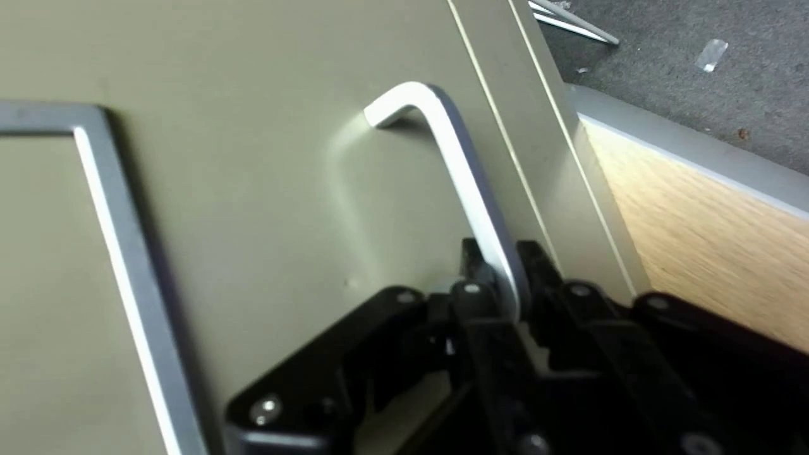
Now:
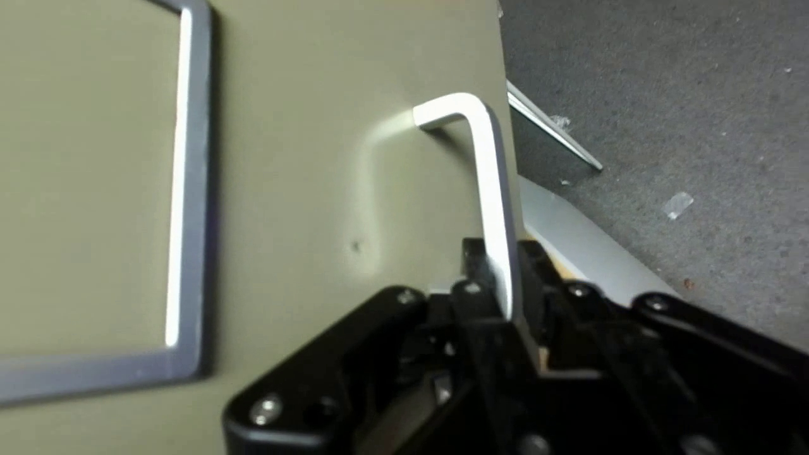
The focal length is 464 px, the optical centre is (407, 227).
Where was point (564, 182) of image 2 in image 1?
[581, 70]
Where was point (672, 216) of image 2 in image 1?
[709, 68]
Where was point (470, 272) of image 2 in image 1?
on the gripper
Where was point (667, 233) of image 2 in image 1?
[707, 88]
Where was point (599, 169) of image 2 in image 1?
[616, 44]
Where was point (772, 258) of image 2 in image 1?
out of view
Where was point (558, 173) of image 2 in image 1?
[572, 63]
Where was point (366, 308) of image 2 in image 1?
on the gripper
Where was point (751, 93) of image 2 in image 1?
out of view
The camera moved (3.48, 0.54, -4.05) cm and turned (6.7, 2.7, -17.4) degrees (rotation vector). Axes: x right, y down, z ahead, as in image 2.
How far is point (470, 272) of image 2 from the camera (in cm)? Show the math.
Match in image 1: it moves with the camera, so can't triangulate
Depth ≈ 14.5 cm
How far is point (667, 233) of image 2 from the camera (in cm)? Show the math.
Match in image 1: (707, 88)
Lens distortion: small
Without the rotation = (707, 88) rotated by (-6.7, -2.7, 17.4) degrees = (691, 235)
Disparity in x = 691 − 667 = 24 px
Pixels from centre = 691 − 407 = 284 px
Depth = (focal length × move right − pixels from centre × move ahead) / disparity = (464 × 3.48 − 284 × (-4.05)) / 24 = (1614.72 − (-1150.2)) / 24 = 2764.92 / 24 = 115.2 cm
